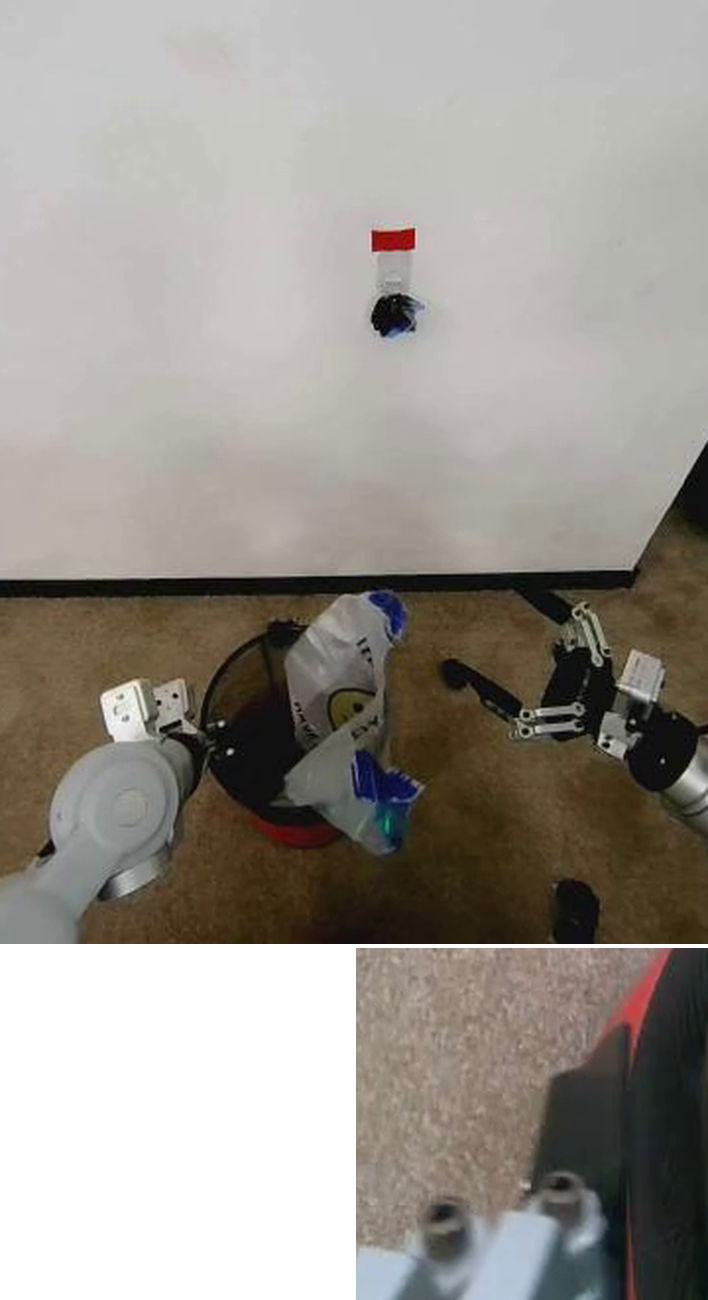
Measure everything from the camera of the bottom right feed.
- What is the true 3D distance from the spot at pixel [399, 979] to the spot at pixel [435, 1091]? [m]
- approximately 0.047 metres
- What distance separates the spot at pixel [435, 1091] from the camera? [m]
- approximately 0.312 metres
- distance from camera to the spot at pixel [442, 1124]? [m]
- approximately 0.312 metres
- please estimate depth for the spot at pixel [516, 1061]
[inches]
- approximately 12.5 inches
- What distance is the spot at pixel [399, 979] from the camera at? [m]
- approximately 0.309 metres
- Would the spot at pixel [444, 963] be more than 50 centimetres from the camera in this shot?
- nope
